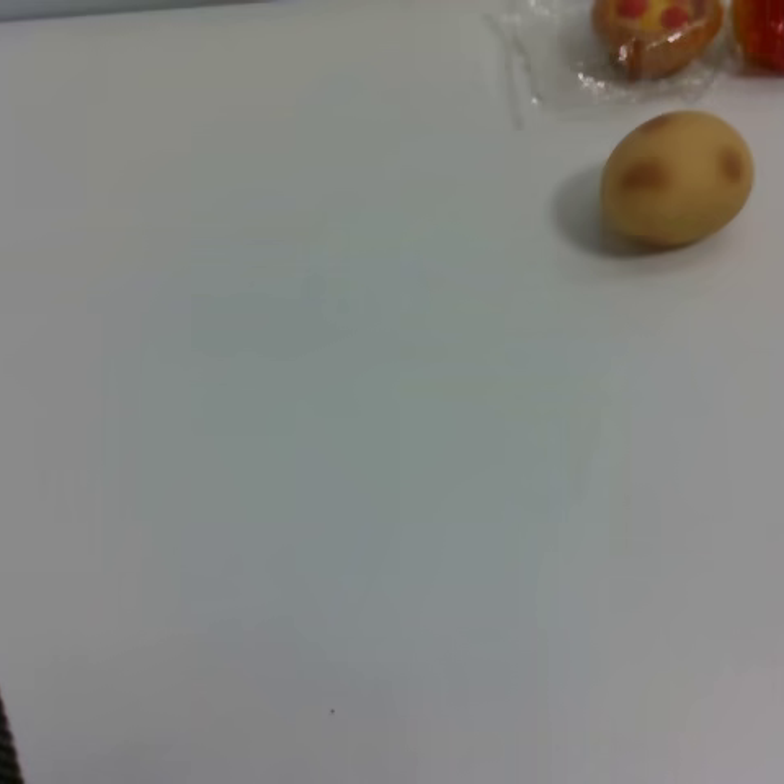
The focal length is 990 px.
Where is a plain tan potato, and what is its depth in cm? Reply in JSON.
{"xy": [678, 175], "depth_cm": 45.1}
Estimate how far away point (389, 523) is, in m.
0.394
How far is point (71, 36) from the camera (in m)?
0.639
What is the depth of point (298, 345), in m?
0.460
